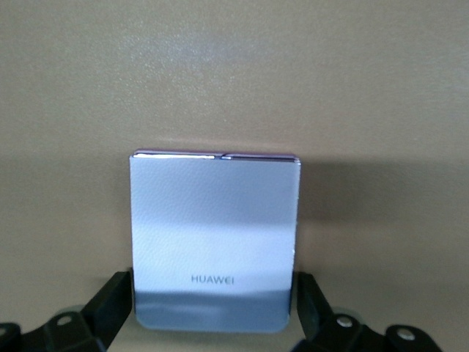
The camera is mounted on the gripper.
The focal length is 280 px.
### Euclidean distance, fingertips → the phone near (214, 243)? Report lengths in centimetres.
The separation between the fingertips and the phone near (214, 243) measures 4.4 cm.

